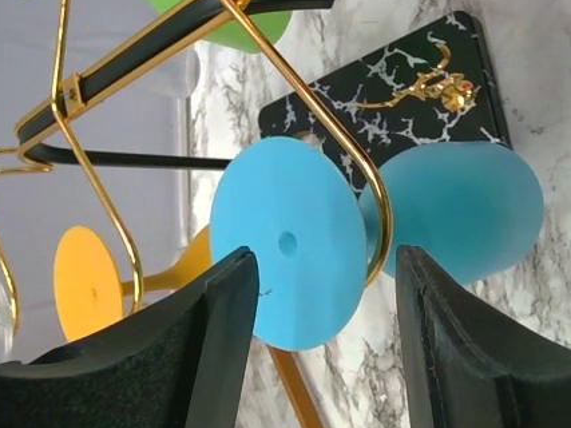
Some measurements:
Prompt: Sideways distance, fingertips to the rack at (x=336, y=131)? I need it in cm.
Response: Right 0.3 centimetres

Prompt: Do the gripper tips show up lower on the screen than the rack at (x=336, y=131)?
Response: Yes

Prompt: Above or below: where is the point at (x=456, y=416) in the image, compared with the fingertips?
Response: Below

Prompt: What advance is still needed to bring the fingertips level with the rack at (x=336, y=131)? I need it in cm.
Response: 4.5 centimetres

